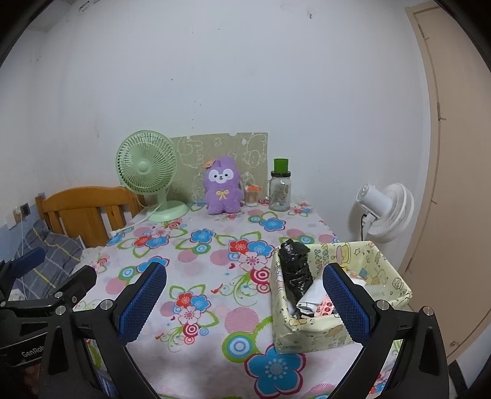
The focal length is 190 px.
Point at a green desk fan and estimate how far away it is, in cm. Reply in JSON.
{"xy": [147, 172], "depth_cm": 52.0}
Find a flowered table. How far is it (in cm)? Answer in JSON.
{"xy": [196, 252], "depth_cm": 46.6}
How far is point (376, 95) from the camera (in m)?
0.62
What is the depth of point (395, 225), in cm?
57.1
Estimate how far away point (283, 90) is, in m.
0.64
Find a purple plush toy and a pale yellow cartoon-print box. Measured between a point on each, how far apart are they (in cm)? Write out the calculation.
Purple plush toy: pixel (222, 186), depth ≈ 66.4 cm
Pale yellow cartoon-print box: pixel (313, 333), depth ≈ 16.7 cm
Difference across the image ≈ 26.9 cm
Depth difference = 66.4 − 16.7 = 49.7 cm
Straight-line distance = √(difference across the image² + depth difference²) = √(26.9² + 49.7²) = 56.5 cm
